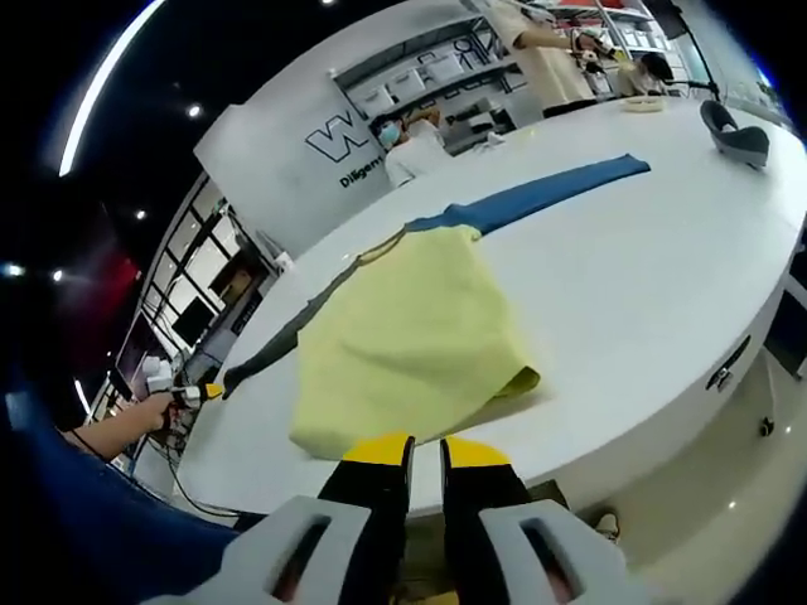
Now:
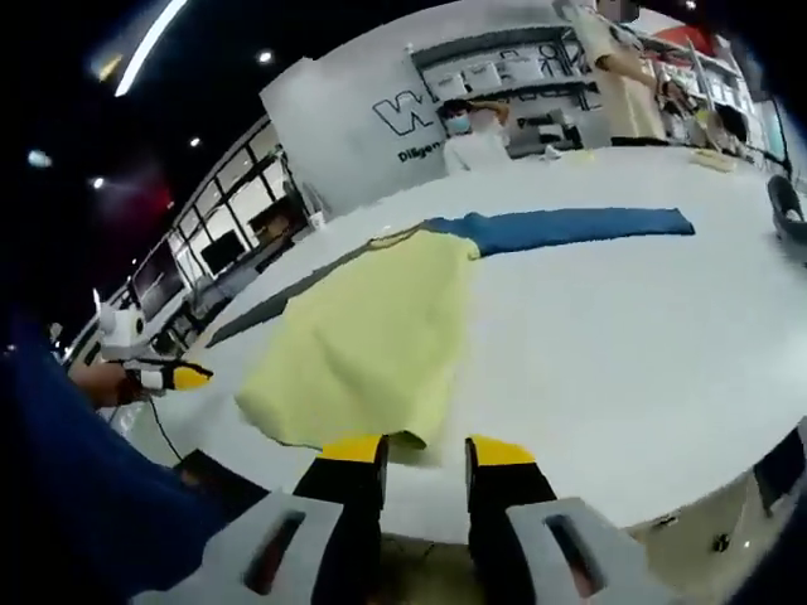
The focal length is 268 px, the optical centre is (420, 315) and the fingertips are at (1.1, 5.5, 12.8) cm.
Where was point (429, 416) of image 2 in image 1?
[527, 357]
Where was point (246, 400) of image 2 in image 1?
[301, 436]
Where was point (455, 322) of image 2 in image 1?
[493, 289]
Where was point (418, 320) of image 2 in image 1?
[454, 300]
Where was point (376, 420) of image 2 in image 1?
[474, 385]
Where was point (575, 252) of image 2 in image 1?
[563, 209]
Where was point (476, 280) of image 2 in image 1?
[489, 255]
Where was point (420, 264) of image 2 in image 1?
[426, 257]
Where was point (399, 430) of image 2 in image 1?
[516, 372]
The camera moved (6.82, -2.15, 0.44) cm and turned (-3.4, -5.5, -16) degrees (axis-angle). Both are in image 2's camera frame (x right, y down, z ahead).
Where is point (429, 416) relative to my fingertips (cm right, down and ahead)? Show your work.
Match in image 1: (527, 357)
Lens distortion: small
With the camera's turn undone = (527, 357) rotated by (3.4, 5.5, 16) degrees = (542, 375)
Shift in x = 542 - 429 = 113 px
Pixels from centre = 542 - 420 = 122 px
Depth = (focal length × move right - pixels from centre × move ahead) / shift = (268 × 6.82 - 122 × 0.44) / 113 = (1827.76 - 53.68) / 113 = 1774.08 / 113 = 15.7 cm
Right of the camera ≈ 0.6 cm
Down from the camera ≈ 6.2 cm
Offset = (right, down, depth) - fingertips = (0.6, 6.2, 15.7) - (1.1, 5.5, 12.8) = (-0.5, 0.7, 2.9) cm
Between the fingers? no
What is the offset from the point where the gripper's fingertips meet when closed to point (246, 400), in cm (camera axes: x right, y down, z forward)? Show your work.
Match in image 1: (301, 436)
Lens distortion: too large to triangulate
Depth ≈ 21.6 cm
Right of the camera ≈ -17.3 cm
Down from the camera ≈ 8.4 cm
Offset = (right, down, depth) - fingertips = (-17.3, 8.4, 21.6) - (1.1, 5.5, 12.8) = (-18.4, 2.9, 8.8) cm
Between the fingers? no
